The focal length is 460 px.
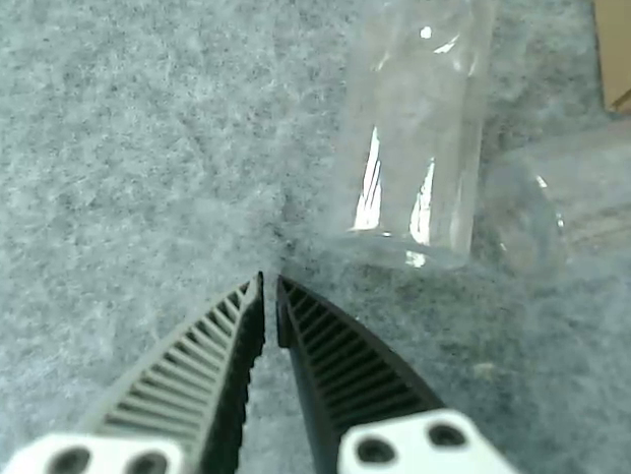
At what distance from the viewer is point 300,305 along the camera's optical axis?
0.118 metres

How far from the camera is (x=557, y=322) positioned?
13.7 centimetres

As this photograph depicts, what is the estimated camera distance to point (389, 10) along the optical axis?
6.35 inches

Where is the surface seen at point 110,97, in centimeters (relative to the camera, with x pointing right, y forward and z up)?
(-7.1, 15.9, 4.8)

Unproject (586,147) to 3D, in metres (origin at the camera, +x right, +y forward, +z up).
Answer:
(0.087, 0.148, 0.029)

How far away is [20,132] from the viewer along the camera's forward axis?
15.9 cm

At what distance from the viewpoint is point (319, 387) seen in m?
0.091

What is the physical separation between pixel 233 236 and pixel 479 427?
0.305ft

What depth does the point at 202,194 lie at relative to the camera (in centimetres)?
15.1

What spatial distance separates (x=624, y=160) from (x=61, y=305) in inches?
7.33

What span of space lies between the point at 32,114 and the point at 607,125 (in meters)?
0.194

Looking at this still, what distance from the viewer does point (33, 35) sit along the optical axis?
0.166m

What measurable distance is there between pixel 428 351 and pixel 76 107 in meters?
0.142

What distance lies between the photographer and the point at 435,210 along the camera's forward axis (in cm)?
13.5

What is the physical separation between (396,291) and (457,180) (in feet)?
0.125

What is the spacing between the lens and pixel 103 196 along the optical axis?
0.500 feet

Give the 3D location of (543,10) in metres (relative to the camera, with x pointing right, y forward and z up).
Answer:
(0.078, 0.158, 0.077)

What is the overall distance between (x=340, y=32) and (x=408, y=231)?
0.076 m
